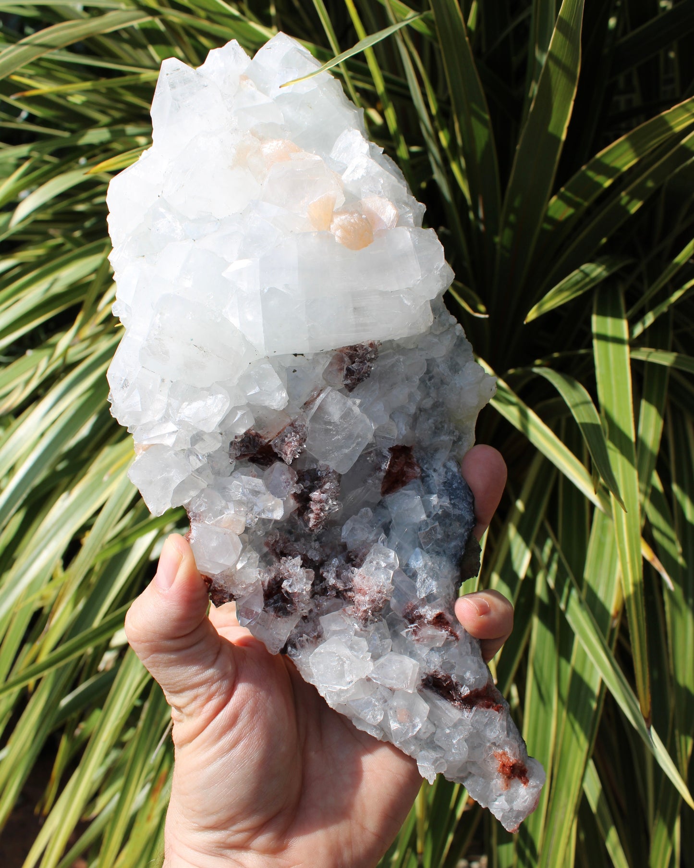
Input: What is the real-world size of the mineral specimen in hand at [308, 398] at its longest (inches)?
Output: 11.0 inches
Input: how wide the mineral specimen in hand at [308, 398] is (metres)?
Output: 0.117 metres
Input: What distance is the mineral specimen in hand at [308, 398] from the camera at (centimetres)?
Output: 32.6 centimetres
